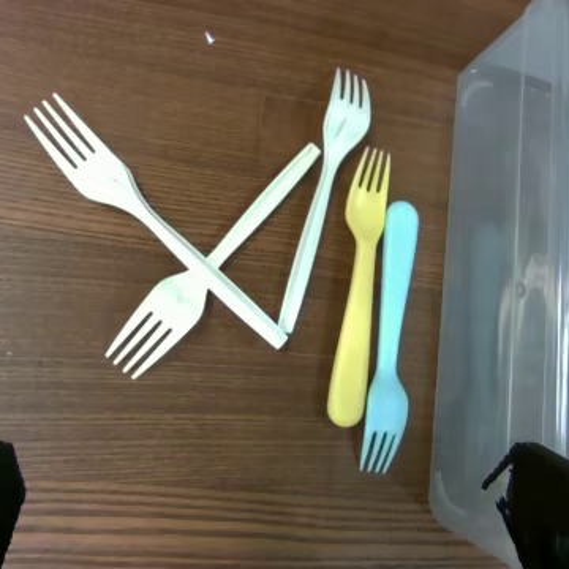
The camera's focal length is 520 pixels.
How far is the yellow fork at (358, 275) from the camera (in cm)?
30.8
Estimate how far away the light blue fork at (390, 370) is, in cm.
30.3
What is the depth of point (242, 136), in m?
0.29
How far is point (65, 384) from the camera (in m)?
0.25
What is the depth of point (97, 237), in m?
0.26
